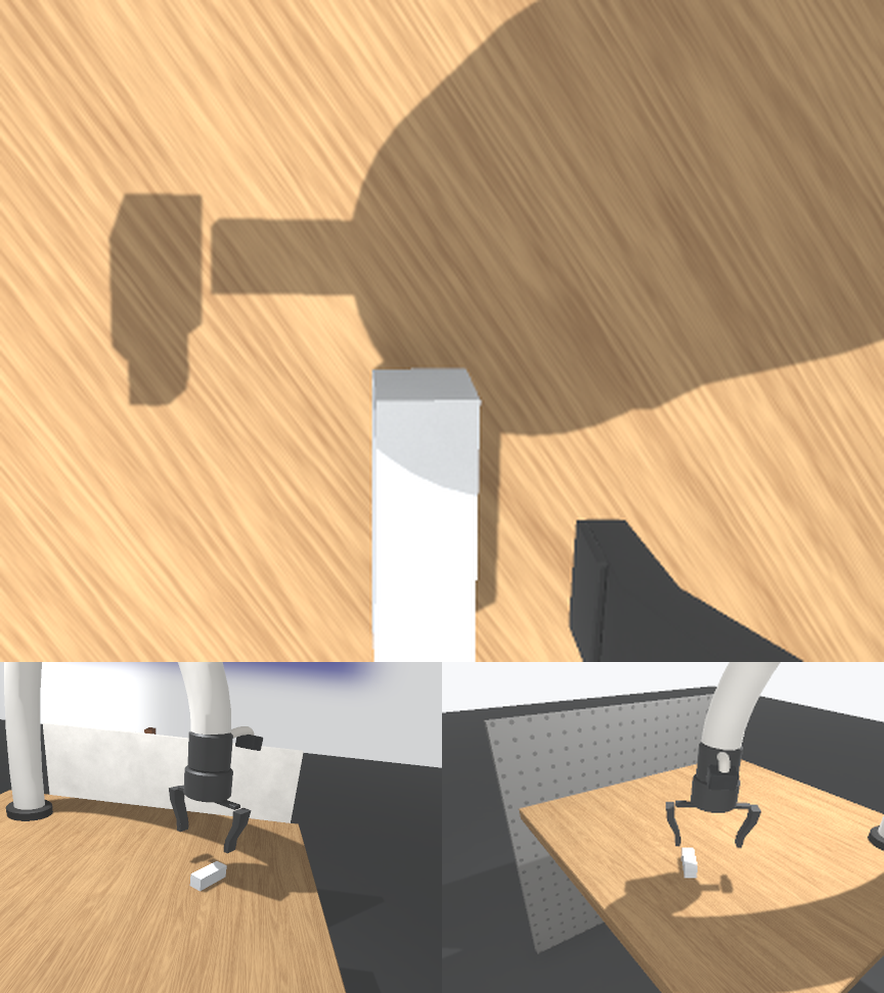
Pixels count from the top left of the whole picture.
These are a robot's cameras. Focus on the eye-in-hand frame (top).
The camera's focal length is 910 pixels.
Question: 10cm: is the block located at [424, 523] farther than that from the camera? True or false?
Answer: True.

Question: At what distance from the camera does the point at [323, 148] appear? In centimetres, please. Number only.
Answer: 20.1

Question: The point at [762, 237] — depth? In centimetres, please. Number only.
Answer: 21.7

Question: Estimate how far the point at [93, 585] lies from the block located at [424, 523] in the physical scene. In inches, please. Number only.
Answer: 3.4

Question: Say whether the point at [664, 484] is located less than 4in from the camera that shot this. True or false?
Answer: False.

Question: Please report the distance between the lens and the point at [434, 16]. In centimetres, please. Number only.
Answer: 19.6

